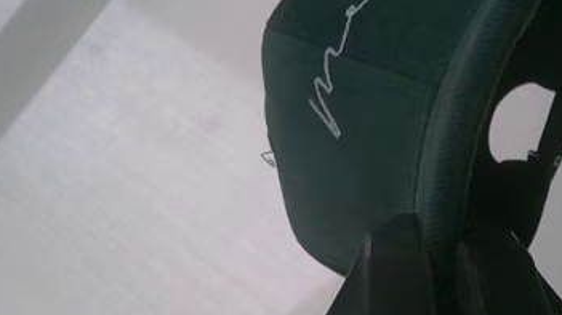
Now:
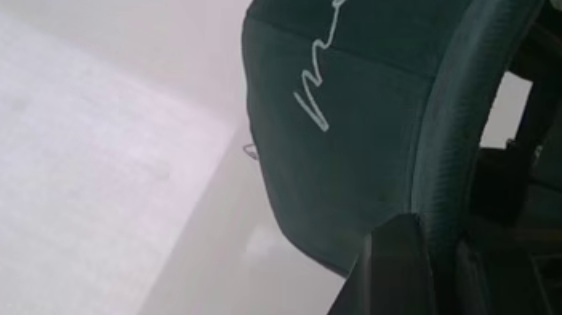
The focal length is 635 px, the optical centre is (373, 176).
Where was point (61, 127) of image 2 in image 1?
[249, 152]
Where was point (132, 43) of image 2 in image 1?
hidden
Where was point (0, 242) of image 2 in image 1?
[177, 262]
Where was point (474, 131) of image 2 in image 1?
on the gripper
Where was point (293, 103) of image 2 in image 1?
moved
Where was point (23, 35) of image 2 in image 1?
[225, 58]
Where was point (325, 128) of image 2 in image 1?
moved
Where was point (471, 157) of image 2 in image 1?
on the gripper
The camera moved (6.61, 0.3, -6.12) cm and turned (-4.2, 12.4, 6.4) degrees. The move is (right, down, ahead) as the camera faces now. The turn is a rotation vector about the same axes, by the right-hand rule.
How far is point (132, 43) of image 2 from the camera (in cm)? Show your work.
Same point in image 1: hidden, so can't triangulate
Depth by eye ≈ 74.6 cm
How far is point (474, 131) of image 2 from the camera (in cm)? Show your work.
Same point in image 1: it moves with the camera, so can't triangulate
Depth by eye ≈ 9.0 cm
